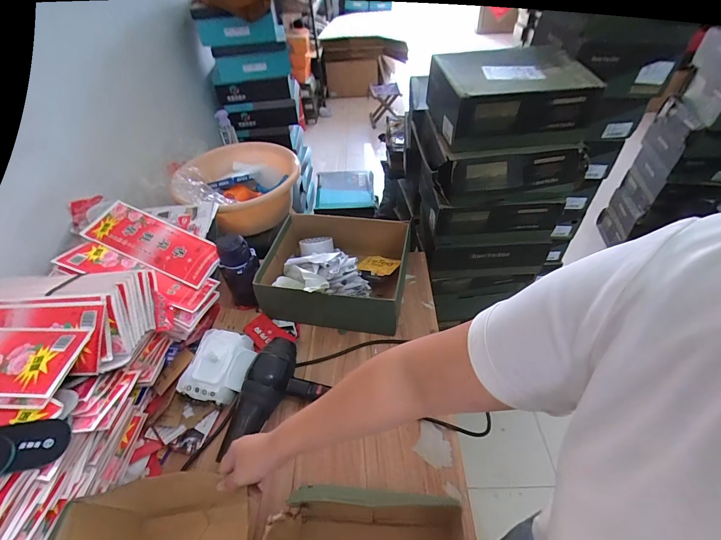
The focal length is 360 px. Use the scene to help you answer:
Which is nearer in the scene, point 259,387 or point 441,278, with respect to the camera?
point 259,387

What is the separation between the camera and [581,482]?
22.4cm

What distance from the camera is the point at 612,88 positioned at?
2.941 feet

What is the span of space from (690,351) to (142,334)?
0.770 meters

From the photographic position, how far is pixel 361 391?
407 mm

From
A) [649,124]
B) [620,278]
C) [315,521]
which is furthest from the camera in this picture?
[649,124]

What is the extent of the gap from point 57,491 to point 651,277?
0.734m

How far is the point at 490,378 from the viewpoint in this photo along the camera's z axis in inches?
11.86

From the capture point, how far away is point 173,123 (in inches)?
57.61

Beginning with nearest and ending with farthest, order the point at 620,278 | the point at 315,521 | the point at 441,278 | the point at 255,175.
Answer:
the point at 620,278, the point at 315,521, the point at 441,278, the point at 255,175

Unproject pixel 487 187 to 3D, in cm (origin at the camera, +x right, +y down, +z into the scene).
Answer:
(30.3, -19.6, 85.0)

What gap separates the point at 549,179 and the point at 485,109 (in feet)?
0.828

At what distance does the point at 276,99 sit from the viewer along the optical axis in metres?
1.711

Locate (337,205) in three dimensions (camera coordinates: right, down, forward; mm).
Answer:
(-116, -326, 1794)

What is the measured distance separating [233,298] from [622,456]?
2.669 ft

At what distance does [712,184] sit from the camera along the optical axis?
1.579m

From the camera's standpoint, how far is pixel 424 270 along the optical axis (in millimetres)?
956

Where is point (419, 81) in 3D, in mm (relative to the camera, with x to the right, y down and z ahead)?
(202, -644, 1220)

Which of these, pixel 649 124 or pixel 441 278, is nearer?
pixel 441 278

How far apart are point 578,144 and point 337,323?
72.4 cm

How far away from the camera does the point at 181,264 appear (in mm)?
801

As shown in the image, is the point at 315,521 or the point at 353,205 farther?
the point at 353,205

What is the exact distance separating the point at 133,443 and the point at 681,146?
7.178 feet
